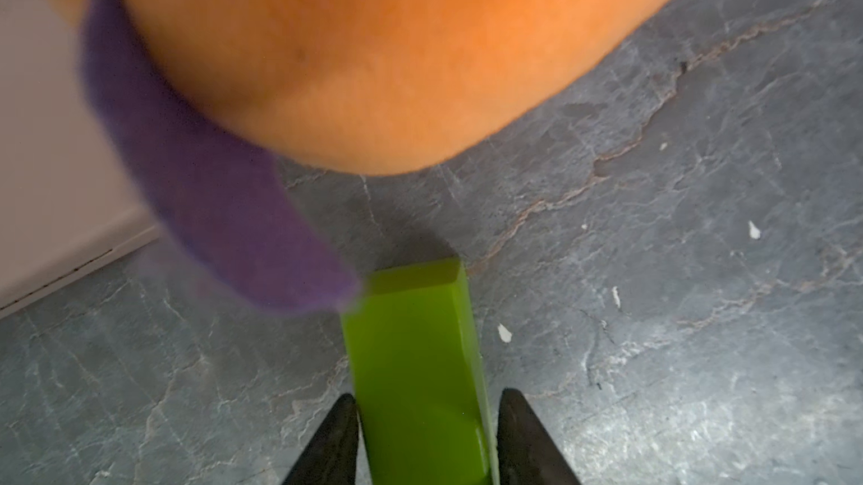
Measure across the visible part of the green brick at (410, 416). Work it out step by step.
Physical size: about 2.9 cm
Edge pixels: (362, 425), (486, 402)
Size in the image = sqrt((486 - 362)^2 + (425 - 402)^2) = 126 px
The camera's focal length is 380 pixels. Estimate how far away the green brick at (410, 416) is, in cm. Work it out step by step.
Distance = focal length * physical size / size in the image = 380 * 2.9 / 126 = 8.7 cm
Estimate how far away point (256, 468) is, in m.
0.126
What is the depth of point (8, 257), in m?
0.099
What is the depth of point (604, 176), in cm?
10.6
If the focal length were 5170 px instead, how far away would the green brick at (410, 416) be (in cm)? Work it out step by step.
Distance = focal length * physical size / size in the image = 5170 * 2.9 / 126 = 119.0 cm
